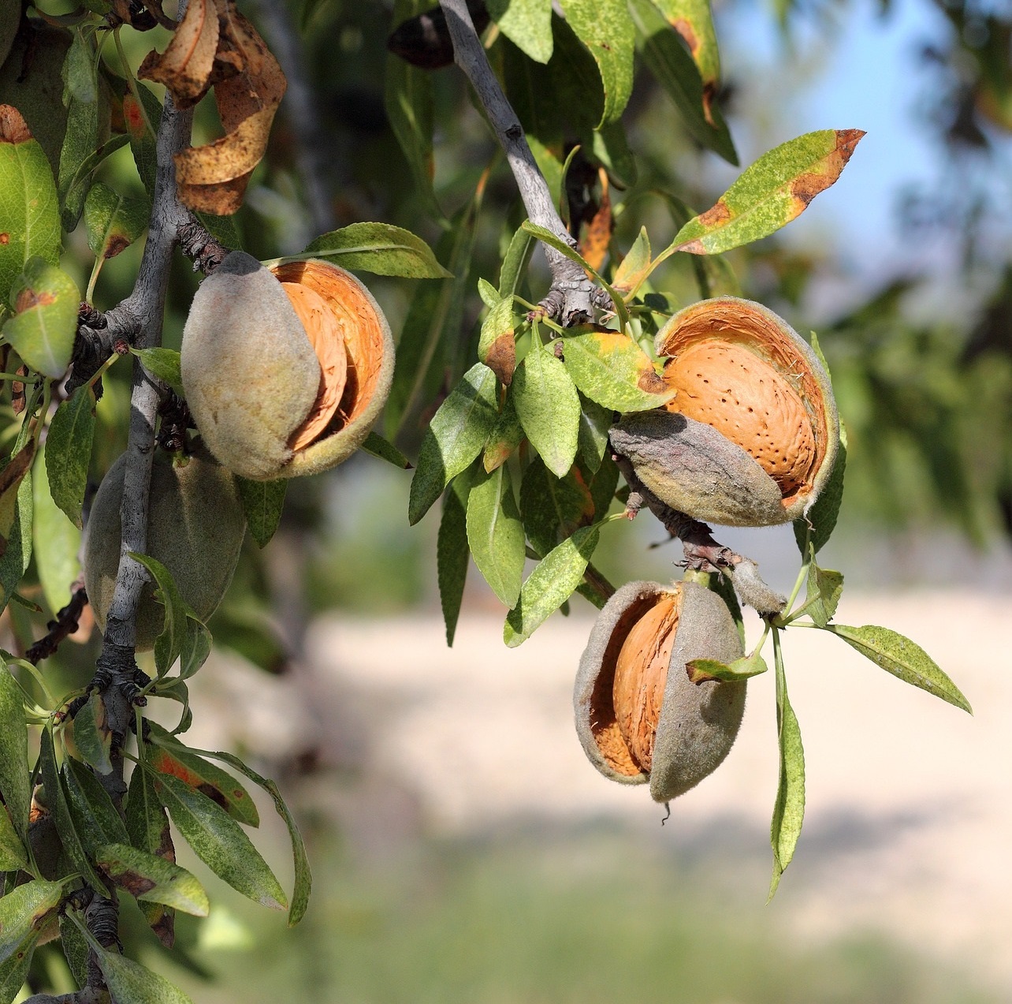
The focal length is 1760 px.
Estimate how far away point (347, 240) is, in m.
0.31
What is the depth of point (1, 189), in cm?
29.6
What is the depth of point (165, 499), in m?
0.32
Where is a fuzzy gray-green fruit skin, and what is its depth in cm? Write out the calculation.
Pixel: (247, 367)
Endpoints: (235, 251), (259, 478)
Span in the image = sqrt((259 - 235)**2 + (478 - 251)**2) = 228 px
Real span ~ 3.7 cm
Depth = focal length * real span / span in the image = 1760 * 3.7 / 228 = 28.6 cm
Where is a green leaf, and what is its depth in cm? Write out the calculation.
Pixel: (786, 783)
Endpoints: (772, 899), (775, 637)
Span in the image = sqrt((775 - 772)**2 + (899 - 637)**2) = 262 px
Real span ~ 4.6 cm
Depth = focal length * real span / span in the image = 1760 * 4.6 / 262 = 30.9 cm
